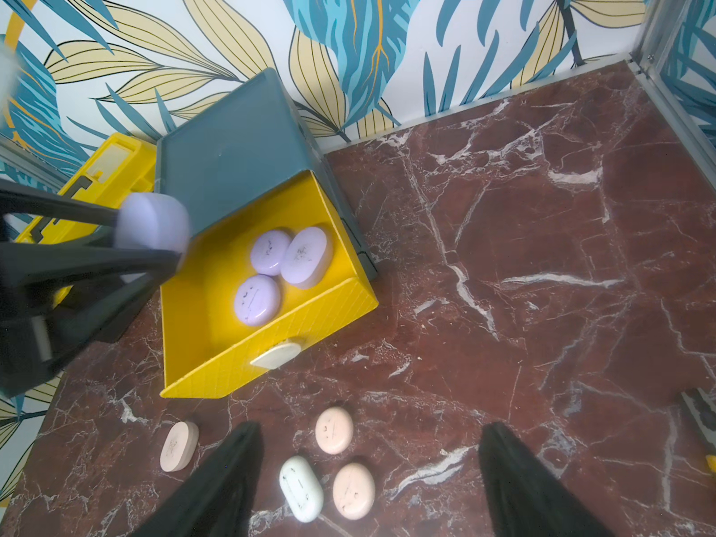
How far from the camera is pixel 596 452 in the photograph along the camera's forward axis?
0.297 m

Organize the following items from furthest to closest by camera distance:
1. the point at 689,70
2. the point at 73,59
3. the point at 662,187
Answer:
the point at 73,59 > the point at 689,70 > the point at 662,187

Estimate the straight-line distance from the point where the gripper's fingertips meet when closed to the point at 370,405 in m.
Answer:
0.321

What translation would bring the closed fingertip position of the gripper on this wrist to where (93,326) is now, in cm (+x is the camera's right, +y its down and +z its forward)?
(-14.4, -2.1, 7.0)

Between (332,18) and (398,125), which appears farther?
(398,125)

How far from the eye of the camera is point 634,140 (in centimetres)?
40.9

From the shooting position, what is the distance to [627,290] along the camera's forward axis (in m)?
0.342

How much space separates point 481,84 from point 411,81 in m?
0.131

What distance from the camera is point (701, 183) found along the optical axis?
357 mm

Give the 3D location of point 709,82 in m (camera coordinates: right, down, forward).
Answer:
(0.494, -0.243, 0.404)

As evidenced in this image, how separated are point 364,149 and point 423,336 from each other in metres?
0.370

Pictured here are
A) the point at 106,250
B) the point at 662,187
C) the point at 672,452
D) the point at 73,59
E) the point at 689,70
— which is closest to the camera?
the point at 106,250

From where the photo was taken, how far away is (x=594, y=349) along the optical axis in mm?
331

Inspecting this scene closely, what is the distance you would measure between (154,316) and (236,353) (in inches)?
18.83

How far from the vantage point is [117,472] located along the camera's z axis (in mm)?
495

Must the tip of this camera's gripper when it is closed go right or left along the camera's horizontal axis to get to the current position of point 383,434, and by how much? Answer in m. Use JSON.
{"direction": "right", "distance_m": 0.028}

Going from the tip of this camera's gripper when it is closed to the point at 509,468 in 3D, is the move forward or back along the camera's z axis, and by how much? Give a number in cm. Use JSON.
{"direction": "back", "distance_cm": 1.9}

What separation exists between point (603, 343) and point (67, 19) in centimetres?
85.4

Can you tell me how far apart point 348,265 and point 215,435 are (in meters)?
0.343

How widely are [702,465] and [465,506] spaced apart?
217 mm

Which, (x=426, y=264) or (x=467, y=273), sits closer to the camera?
(x=467, y=273)

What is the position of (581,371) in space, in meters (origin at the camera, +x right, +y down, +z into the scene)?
(0.248, 0.106, 0.327)

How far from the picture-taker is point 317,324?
27.3 cm

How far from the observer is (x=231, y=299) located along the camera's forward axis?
1.120 feet

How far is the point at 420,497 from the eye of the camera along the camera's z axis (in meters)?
0.336

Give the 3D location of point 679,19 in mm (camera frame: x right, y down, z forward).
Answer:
(480, -346, 429)
